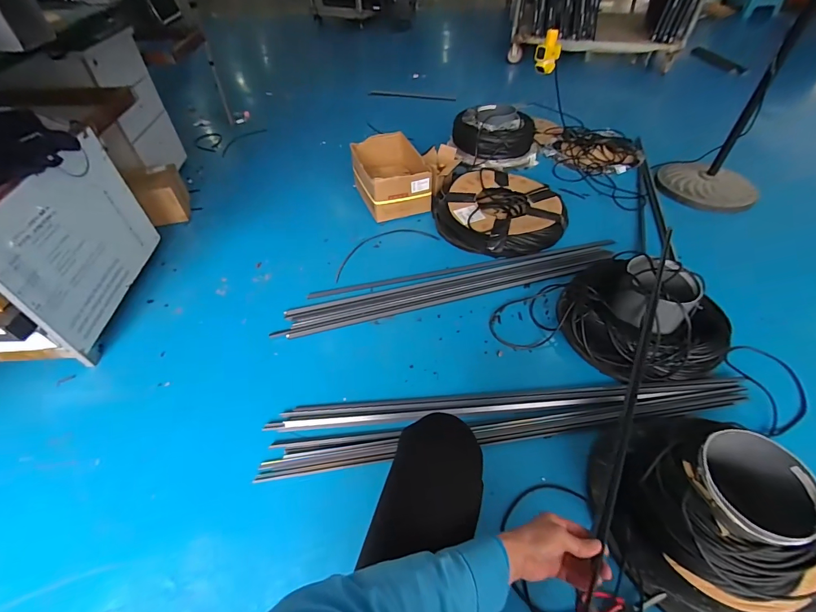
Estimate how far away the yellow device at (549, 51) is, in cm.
119.5
